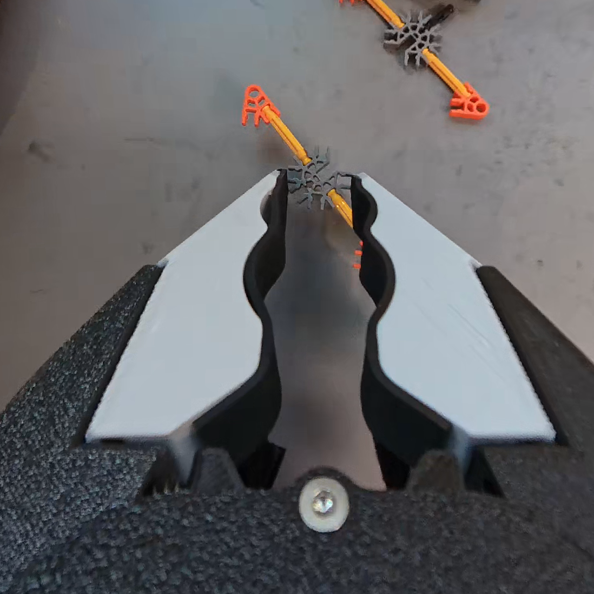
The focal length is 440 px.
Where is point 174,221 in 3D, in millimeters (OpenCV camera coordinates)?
(-46, -31, 167)

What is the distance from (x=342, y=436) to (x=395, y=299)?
3.56 inches

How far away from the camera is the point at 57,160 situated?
0.170 metres

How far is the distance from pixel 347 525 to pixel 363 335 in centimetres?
10.9

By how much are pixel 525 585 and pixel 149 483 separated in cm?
4.6

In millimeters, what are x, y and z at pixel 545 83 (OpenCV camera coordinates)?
(96, -83, 152)

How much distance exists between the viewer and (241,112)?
16.3 cm

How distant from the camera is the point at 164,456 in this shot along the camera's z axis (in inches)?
2.64

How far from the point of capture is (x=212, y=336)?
0.270 ft

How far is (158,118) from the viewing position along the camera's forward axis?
0.166 m

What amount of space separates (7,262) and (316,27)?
0.150 metres

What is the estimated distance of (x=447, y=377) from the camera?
7.3cm

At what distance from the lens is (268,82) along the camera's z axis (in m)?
0.161

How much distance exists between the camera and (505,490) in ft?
0.198

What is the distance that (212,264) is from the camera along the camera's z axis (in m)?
0.097

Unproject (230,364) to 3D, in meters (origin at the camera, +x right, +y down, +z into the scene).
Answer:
(-0.011, 0.010, 0.077)
